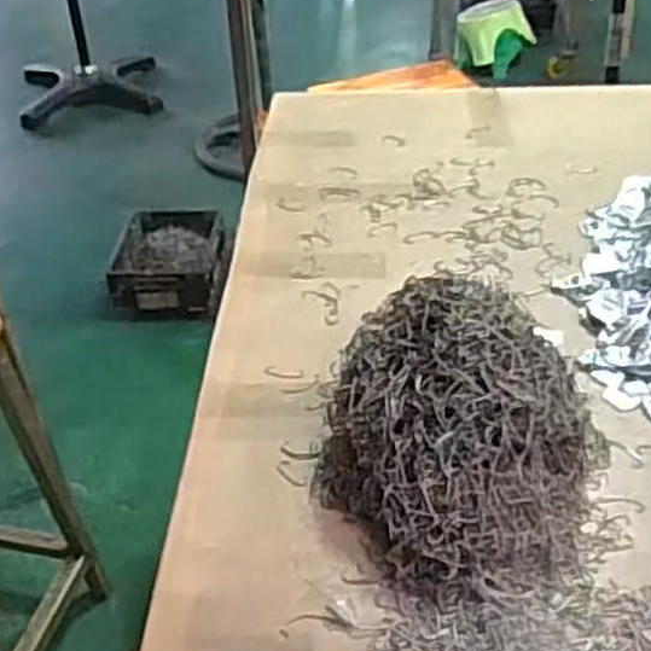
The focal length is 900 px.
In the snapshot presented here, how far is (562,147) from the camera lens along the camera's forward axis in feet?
3.858

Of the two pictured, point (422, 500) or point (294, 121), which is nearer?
point (422, 500)

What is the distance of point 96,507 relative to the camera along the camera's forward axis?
5.752 feet

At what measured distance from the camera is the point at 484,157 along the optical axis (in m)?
1.164

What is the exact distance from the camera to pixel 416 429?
26.10 inches

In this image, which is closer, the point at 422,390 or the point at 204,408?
the point at 422,390

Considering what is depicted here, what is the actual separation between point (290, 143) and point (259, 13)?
1693 millimetres

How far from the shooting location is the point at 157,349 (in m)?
2.111

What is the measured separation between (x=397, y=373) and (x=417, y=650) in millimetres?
206

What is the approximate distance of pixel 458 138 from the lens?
47.68 inches

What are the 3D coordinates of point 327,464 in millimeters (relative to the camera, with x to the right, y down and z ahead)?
(2, 114, 722)

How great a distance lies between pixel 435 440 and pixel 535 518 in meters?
0.096

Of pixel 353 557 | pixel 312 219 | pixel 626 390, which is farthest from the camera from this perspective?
pixel 312 219

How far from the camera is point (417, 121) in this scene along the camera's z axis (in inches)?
49.28

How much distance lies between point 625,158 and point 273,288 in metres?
0.486

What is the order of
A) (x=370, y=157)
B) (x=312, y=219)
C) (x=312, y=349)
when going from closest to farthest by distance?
(x=312, y=349) < (x=312, y=219) < (x=370, y=157)

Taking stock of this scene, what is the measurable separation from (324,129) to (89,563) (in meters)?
0.807

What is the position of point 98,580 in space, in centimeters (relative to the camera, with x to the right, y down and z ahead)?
(-39.7, 44.6, 152.3)

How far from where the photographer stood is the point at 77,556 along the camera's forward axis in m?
1.473

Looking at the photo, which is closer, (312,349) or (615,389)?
(615,389)

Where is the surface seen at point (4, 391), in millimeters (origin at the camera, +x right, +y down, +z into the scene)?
(-451, 95, 1252)

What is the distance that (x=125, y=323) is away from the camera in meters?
2.226

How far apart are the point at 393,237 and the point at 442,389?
0.389 meters
